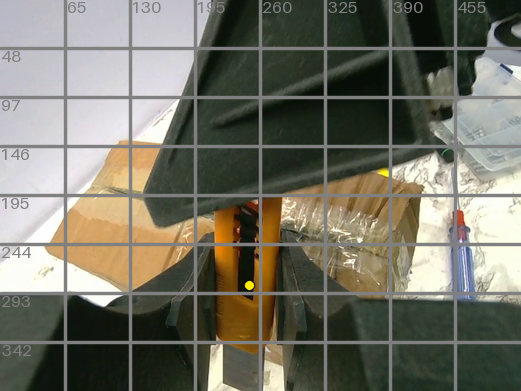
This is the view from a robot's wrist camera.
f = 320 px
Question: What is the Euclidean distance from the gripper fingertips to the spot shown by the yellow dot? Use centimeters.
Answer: 3.3 cm.

